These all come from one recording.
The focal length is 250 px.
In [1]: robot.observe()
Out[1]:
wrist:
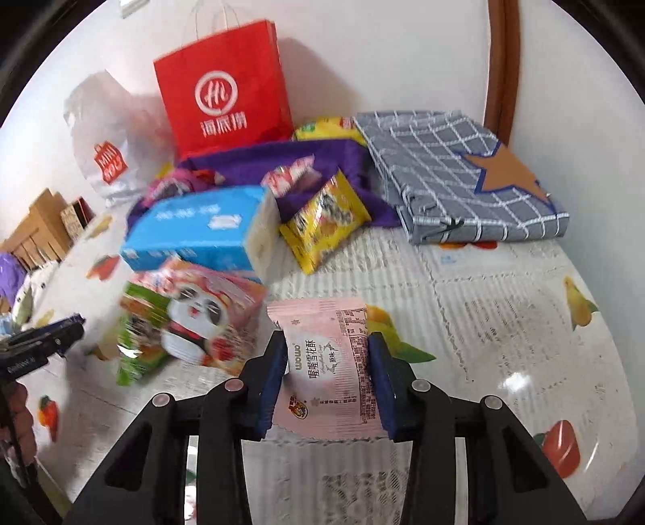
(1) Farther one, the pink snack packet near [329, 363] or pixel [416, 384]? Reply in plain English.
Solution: Comparing the pink snack packet near [329, 363] with pixel [416, 384], the object at greater depth is the pink snack packet near [329, 363].
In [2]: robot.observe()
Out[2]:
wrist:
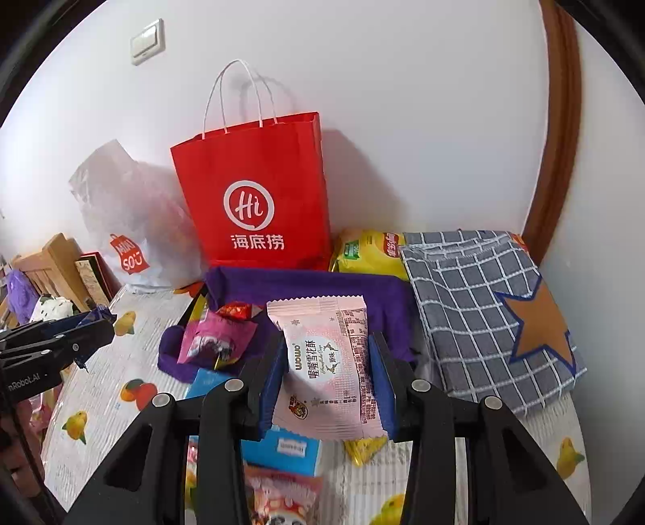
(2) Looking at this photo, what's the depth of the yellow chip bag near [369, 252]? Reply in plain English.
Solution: The z-distance from the camera to the yellow chip bag near [369, 252] is 16.6 inches.
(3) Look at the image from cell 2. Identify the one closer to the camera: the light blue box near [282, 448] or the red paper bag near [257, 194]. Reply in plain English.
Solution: Comparing the light blue box near [282, 448] and the red paper bag near [257, 194], the smaller distance from the camera belongs to the light blue box.
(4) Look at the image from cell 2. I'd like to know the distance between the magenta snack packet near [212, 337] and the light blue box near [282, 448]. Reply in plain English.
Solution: The distance from the magenta snack packet near [212, 337] to the light blue box near [282, 448] is 6.3 inches.
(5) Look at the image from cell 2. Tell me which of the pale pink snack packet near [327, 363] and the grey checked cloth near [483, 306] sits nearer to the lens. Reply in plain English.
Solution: Comparing how far the pale pink snack packet near [327, 363] and the grey checked cloth near [483, 306] are from the camera, the nearer is the pale pink snack packet.
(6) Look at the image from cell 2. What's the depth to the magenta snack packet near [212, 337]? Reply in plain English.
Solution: The distance from the camera to the magenta snack packet near [212, 337] is 10.9 inches.
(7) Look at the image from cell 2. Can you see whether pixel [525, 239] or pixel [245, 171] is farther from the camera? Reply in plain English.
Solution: Of pixel [525, 239] and pixel [245, 171], the one sitting further away is pixel [525, 239].
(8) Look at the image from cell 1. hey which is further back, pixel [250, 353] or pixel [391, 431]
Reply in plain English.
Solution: Out of pixel [250, 353] and pixel [391, 431], the one further from the camera is pixel [250, 353].
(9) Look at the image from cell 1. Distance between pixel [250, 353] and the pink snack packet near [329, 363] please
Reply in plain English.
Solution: The distance of pixel [250, 353] from the pink snack packet near [329, 363] is about 3.6 inches.
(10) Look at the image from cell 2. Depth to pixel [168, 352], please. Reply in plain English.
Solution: The distance from the camera to pixel [168, 352] comes out to 11.4 inches.
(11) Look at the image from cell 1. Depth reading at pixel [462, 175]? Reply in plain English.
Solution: Seen from the camera, pixel [462, 175] lies at a depth of 11.6 inches.
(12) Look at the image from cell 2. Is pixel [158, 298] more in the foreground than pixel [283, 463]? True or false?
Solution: False.
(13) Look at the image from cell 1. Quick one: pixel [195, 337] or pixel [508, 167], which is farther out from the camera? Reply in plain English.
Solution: Of pixel [508, 167] and pixel [195, 337], the one sitting further away is pixel [508, 167].
